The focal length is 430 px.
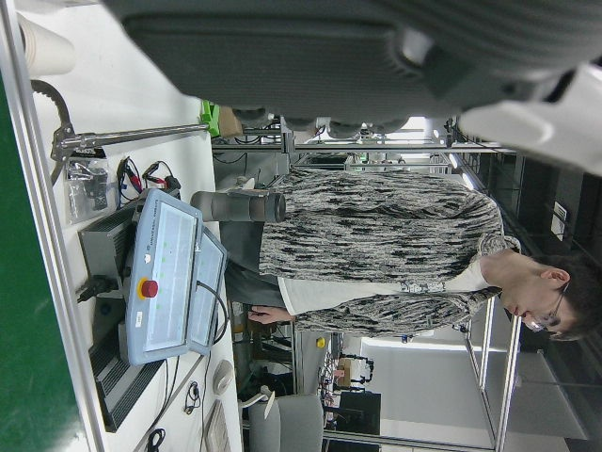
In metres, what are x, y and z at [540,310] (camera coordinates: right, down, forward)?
(0.564, 0.204, 1.030)

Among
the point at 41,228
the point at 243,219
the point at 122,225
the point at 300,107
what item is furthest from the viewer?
the point at 243,219

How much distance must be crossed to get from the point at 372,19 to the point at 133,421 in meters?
0.96

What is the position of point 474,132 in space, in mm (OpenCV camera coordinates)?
(41, -22, 102)

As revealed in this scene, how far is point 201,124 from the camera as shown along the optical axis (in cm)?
105.6

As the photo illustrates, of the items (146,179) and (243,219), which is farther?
(243,219)

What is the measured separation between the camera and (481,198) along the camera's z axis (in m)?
1.15

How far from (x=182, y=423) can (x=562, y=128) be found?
111.5cm

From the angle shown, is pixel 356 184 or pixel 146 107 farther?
pixel 356 184

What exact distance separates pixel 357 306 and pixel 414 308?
0.15m

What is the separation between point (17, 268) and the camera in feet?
0.82

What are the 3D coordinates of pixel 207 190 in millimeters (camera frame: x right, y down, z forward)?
(-239, -84, 1093)

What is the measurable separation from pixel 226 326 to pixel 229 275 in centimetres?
16.7

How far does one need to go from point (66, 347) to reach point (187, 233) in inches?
22.03

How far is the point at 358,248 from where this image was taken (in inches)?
44.46

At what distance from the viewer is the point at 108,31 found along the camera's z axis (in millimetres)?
750

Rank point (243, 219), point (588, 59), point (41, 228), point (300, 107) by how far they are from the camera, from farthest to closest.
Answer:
1. point (243, 219)
2. point (41, 228)
3. point (300, 107)
4. point (588, 59)

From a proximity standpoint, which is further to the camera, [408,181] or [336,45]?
[408,181]

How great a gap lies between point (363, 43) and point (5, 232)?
0.26 metres

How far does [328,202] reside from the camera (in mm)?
1169

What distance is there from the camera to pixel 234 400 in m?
1.35

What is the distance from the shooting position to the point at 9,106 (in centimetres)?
30.7

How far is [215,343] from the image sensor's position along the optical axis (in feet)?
3.83
